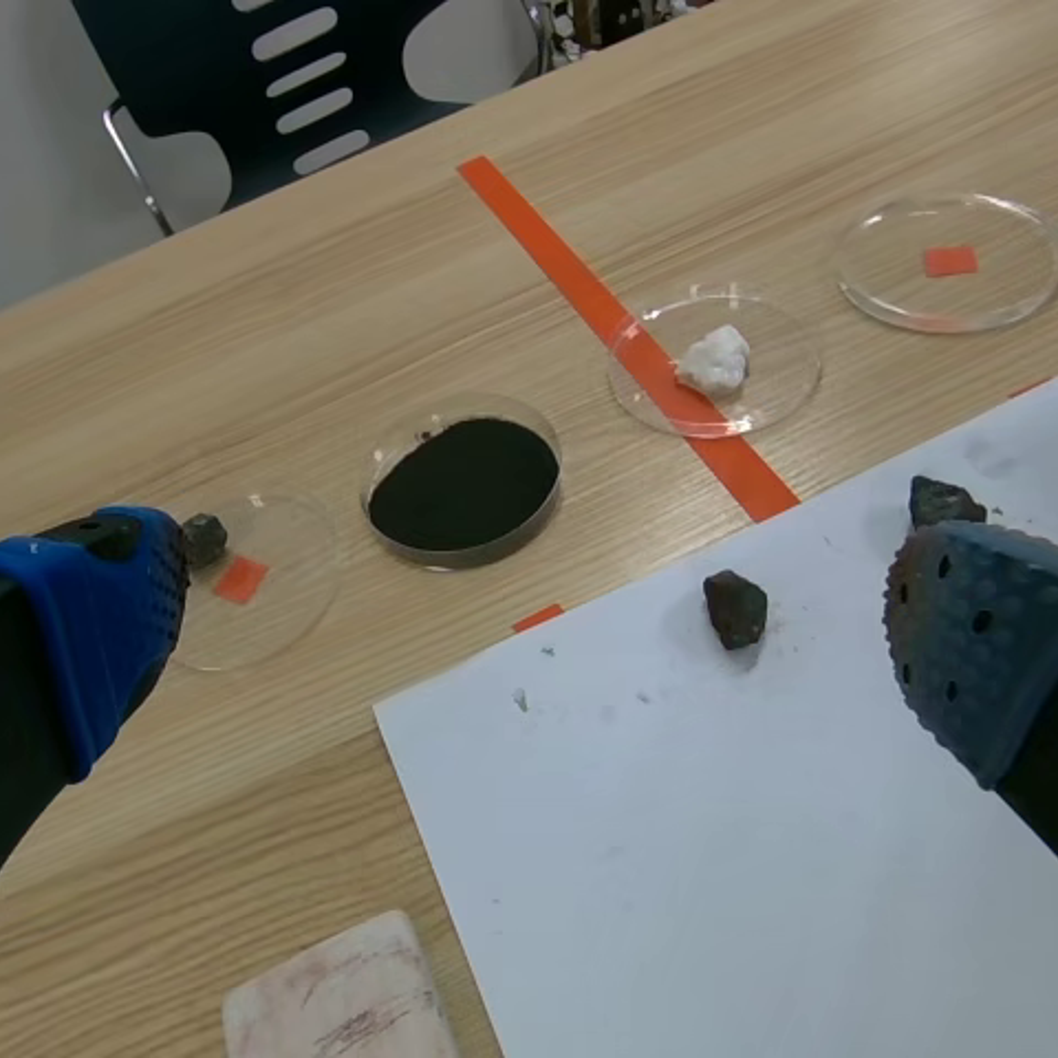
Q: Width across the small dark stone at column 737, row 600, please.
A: About 20 millimetres
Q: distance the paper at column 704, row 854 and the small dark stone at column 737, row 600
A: About 85 millimetres
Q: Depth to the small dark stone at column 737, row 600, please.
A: About 297 millimetres
